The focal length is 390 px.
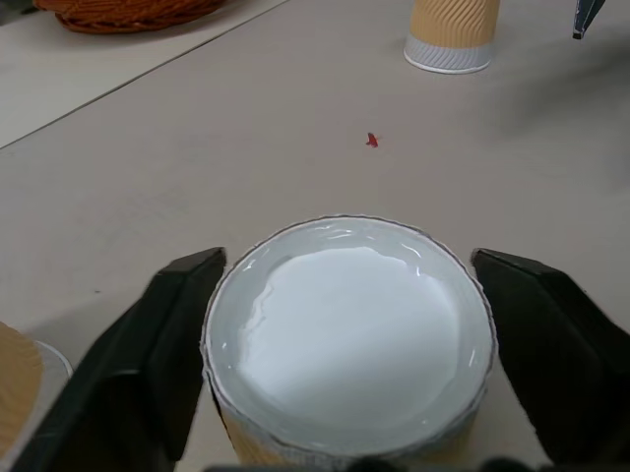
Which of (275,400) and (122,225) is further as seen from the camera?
(122,225)

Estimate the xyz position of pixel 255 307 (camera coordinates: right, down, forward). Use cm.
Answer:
(-1.1, 1.3, 7.4)

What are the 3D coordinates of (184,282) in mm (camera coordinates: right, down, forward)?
(-25, 9, 76)

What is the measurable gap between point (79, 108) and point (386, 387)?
322mm

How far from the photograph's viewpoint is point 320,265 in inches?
3.14

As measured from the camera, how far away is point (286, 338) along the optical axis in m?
0.070

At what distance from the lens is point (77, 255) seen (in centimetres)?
19.2

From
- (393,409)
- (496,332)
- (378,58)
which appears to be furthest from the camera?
(378,58)

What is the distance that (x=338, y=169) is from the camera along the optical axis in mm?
221

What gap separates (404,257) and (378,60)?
0.275 metres

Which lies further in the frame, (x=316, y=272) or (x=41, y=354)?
(x=41, y=354)

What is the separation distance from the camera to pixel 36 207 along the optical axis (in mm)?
217

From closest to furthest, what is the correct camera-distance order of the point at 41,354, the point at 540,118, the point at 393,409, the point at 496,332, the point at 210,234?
1. the point at 393,409
2. the point at 496,332
3. the point at 41,354
4. the point at 210,234
5. the point at 540,118

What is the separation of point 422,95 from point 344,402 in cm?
25.2

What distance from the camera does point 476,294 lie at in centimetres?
7.2

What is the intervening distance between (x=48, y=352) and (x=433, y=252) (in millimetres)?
156

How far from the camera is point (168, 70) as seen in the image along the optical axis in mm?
322

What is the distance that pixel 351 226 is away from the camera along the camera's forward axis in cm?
8.3

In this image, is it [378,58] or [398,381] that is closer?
[398,381]

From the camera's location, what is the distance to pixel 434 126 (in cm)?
24.4

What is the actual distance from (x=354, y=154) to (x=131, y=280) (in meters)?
0.138

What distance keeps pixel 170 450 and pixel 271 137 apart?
0.676 ft

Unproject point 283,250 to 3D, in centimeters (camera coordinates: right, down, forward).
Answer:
(-0.6, 0.3, 8.1)
